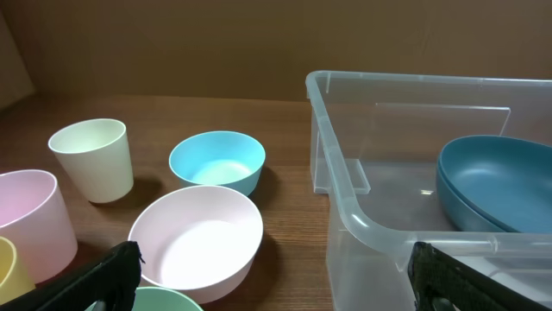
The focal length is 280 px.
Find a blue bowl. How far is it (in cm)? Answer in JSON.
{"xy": [217, 159], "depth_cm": 42.1}
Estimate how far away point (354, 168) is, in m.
0.410
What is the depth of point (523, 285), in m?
0.172
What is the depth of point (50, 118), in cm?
51.3
